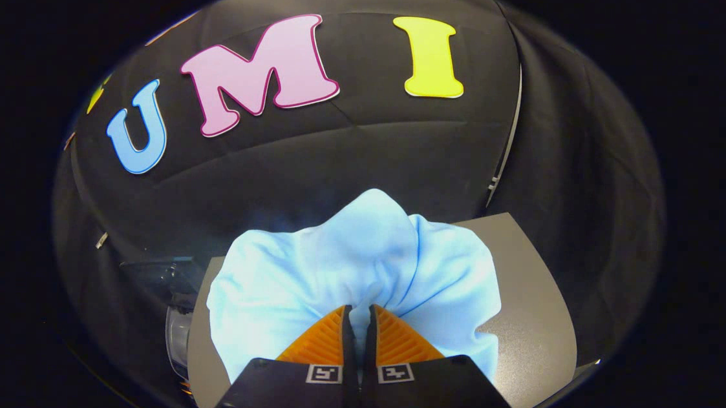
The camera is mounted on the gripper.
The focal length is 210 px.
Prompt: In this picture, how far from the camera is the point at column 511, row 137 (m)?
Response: ~0.500 m

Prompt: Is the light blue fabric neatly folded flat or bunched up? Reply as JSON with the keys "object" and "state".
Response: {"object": "light blue fabric", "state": "bunched up"}

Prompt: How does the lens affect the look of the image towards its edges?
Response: The wide-angle lens bends the scene, and the corners fade to black.

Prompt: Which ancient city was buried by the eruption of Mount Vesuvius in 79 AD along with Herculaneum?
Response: Pompeii

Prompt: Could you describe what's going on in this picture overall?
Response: A gripper with orange fingers is positioned at a piece of light blue cloth lying on a grayish-brown surface. Behind it hangs dark fabric decorated with big colorful letters, including a blue U, a pink M and a yellow I. The view is rounded and wide, with black corners around it.

